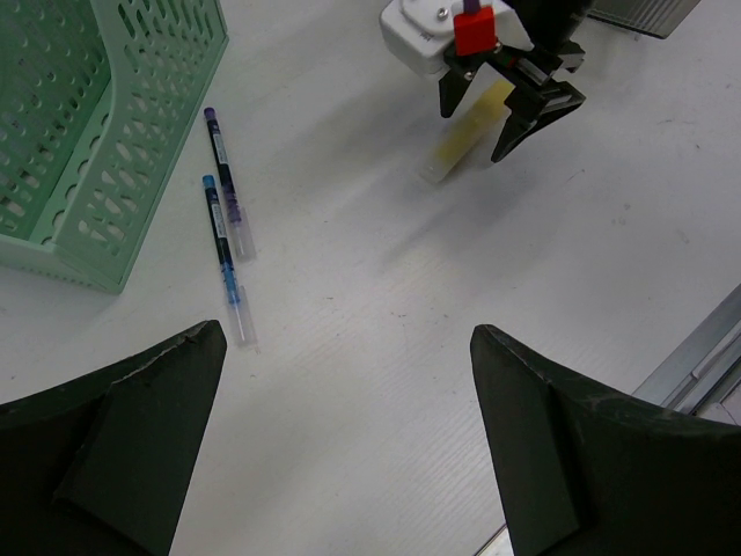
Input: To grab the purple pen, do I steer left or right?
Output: Left
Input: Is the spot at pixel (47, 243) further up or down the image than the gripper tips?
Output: Up
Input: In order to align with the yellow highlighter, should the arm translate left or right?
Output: Right
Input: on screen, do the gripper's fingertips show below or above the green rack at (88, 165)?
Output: Below
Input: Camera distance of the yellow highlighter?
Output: 0.394 m
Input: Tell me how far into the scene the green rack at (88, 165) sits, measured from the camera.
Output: 0.274 m
